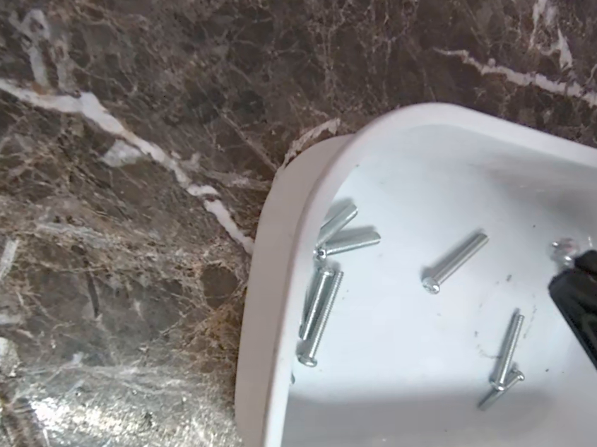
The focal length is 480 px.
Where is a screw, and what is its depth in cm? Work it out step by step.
Position in the image: (448, 265)
Edges: (426, 287), (479, 231)
Size in the image = sqrt((479 - 426)**2 + (287 - 231)**2) = 77 px
Physical size ~ 4.1 cm
Distance from the camera = focal length * physical size / size in the image = 480 * 4.1 / 77 = 25.6 cm
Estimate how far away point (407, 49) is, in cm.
20.8
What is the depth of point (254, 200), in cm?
19.6
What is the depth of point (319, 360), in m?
0.226
